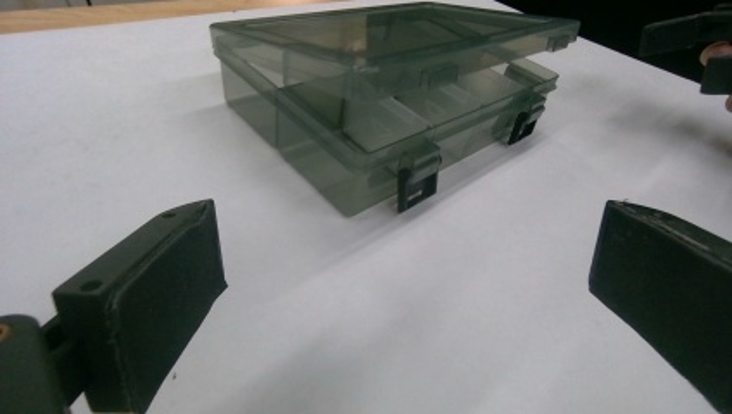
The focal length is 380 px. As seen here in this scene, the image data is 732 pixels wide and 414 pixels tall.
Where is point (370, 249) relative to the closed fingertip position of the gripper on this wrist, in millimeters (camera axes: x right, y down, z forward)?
(-8, 18, 69)

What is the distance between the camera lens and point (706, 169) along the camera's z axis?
0.971ft

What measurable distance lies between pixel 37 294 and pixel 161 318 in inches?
4.45

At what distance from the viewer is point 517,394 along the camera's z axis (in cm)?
14.2

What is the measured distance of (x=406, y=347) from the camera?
5.83 inches

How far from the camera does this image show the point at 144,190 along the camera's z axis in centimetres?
18.4

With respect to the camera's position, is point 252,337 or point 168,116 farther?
point 168,116

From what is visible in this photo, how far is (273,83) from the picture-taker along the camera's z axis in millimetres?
199

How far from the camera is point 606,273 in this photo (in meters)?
0.087

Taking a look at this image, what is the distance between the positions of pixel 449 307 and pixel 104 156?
0.629 feet

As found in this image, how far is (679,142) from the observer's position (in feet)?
1.057

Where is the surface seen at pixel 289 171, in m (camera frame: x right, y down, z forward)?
(-0.043, -0.020, 0.211)

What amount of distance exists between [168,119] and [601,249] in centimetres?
23.3

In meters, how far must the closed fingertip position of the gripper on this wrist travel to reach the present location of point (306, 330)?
0.067

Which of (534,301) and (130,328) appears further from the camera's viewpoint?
(534,301)

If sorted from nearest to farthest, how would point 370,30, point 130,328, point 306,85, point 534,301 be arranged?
point 130,328
point 534,301
point 306,85
point 370,30

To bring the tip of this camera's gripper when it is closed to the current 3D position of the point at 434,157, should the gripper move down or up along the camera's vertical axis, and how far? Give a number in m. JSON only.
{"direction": "up", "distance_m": 0.028}

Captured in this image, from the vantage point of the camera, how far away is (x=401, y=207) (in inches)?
7.87

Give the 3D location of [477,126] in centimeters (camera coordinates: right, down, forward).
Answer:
(7.1, -5.1, 23.9)

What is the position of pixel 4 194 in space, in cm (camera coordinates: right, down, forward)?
(-16.4, -0.6, 16.9)

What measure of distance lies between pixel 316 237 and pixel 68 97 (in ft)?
0.602

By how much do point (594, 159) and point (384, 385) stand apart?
0.239m

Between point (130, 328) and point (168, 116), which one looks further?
point (168, 116)

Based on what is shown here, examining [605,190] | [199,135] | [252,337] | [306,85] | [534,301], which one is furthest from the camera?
[605,190]

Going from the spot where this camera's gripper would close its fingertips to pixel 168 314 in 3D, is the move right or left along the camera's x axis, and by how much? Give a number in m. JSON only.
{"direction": "left", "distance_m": 0.047}

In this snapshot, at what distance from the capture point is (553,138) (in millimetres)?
289

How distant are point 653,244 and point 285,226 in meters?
0.145
